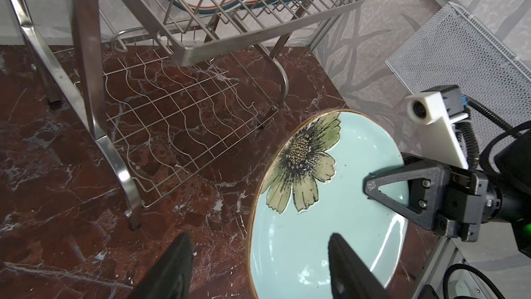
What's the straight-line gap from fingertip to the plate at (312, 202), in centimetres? Approximately 13.3 centimetres.
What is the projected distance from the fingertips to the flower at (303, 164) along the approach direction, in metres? Approximately 0.105 metres.
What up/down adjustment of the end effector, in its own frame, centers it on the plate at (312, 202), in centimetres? 7.6 centimetres down.
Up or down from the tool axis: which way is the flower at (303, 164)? Down.
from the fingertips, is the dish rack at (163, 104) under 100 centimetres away Yes.
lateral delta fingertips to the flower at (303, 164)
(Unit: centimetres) 3.9 centimetres right.
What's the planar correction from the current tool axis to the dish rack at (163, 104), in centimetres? 19.9 centimetres left and 9.4 centimetres down.
